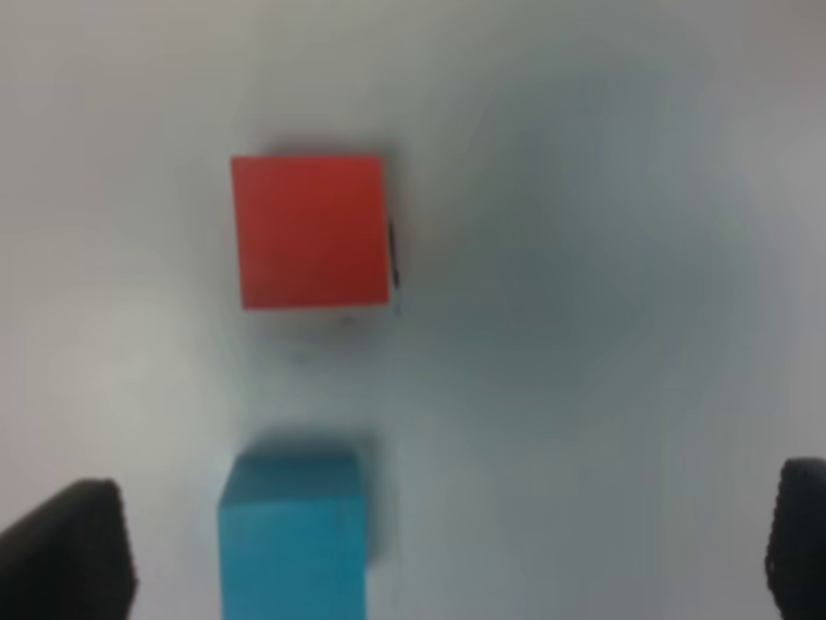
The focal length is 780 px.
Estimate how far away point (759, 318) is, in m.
0.273
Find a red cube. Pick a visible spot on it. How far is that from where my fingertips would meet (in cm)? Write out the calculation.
Where the fingertips would meet: at (432, 507), depth ≈ 12.0 cm
Red cube: at (310, 233), depth ≈ 21.2 cm
Forward = object depth - fingertip depth = 21.2 - 12.0 = 9.2 cm
Right of the fingertips ≈ -3.1 cm
Down from the fingertips ≈ -5.1 cm
Total distance = √(forward² + right² + down²) = √(9.2² + (-3.1)² + (-5.1)²) = 11.0 cm
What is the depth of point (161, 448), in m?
0.250
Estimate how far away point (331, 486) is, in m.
0.228
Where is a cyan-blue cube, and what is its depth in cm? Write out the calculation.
Position in the image: (294, 536)
Edges: (218, 530), (367, 530)
Apparent span = 367 - 218 = 149 px
Real span ≈ 4.0 cm
Depth = focal length · real span / apparent span = 780 · 4.0 / 149 = 20.9 cm
